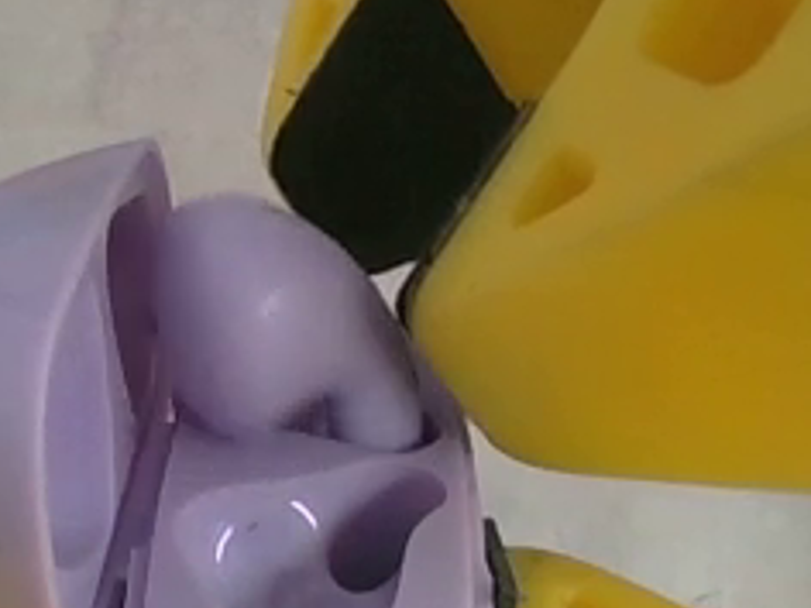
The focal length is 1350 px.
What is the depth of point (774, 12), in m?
0.08
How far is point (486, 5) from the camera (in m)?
0.11
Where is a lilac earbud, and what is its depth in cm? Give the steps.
Location: (273, 324)
Edges: (285, 429), (304, 220)
Size in pixels = sqrt((304 - 285)^2 + (429 - 220)^2) = 210 px
Actual size ≈ 1.4 cm
Distance from the camera = focal length * actual size / size in pixels = 1350 * 1.4 / 210 = 9.0 cm
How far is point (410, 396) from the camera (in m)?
0.09
